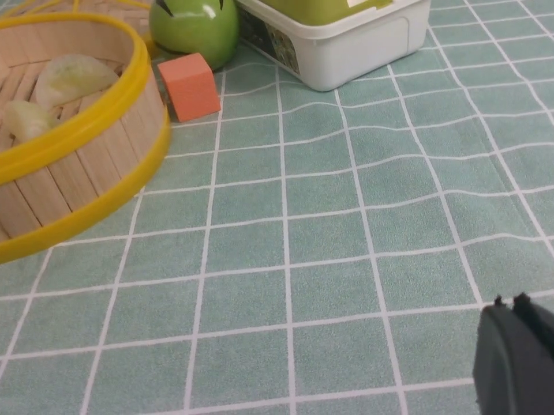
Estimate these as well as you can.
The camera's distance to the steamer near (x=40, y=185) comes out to 31 cm.
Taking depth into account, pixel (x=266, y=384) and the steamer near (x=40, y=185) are 18 cm apart.
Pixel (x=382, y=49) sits 43 cm from the camera.
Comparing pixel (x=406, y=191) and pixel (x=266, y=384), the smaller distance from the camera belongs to pixel (x=266, y=384).
